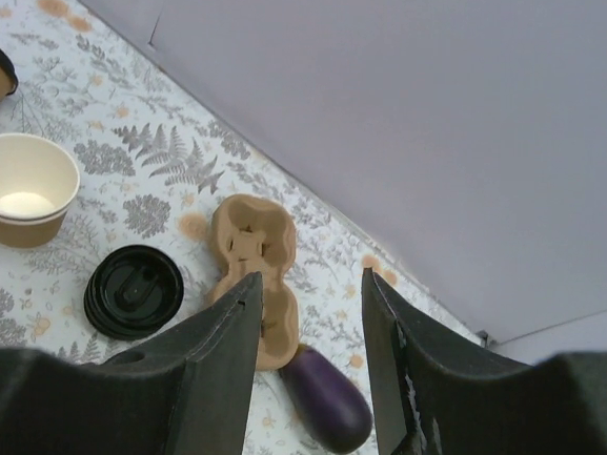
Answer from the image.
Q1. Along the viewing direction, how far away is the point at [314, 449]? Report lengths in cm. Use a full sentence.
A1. In this image, the depth of the point at [314, 449] is roughly 49.2 cm.

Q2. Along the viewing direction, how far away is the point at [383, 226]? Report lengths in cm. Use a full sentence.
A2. In this image, the depth of the point at [383, 226] is roughly 69.2 cm.

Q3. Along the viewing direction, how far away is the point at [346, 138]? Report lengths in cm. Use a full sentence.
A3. In this image, the depth of the point at [346, 138] is roughly 61.2 cm.

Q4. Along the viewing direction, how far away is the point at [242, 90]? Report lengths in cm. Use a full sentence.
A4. In this image, the depth of the point at [242, 90] is roughly 63.6 cm.

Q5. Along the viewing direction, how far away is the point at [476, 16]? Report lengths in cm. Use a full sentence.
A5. In this image, the depth of the point at [476, 16] is roughly 44.6 cm.

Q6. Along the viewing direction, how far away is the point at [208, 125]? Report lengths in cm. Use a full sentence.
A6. In this image, the depth of the point at [208, 125] is roughly 64.2 cm.

